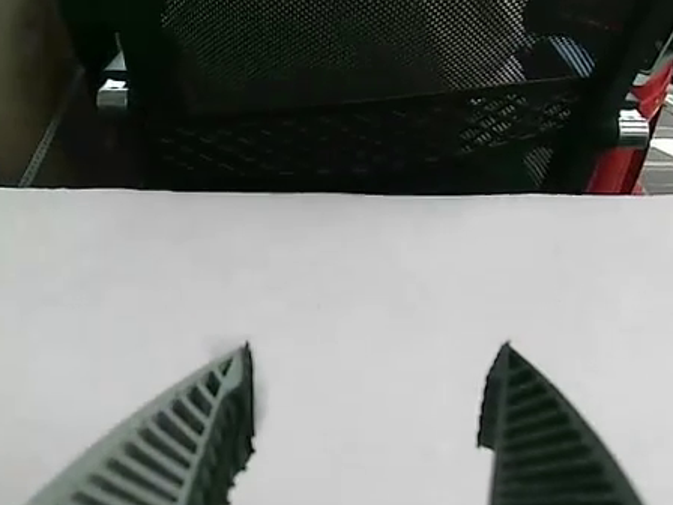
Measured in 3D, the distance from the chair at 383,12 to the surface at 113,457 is 0.50 m.
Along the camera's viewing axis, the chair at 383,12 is 0.54 m out.
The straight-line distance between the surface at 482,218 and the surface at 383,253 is 0.07 m.
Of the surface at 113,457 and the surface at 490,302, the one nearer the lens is the surface at 113,457.
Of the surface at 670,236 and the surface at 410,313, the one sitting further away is the surface at 670,236.
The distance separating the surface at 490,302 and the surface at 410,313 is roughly 0.04 m.
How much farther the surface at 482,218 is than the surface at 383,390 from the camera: 0.10 m.
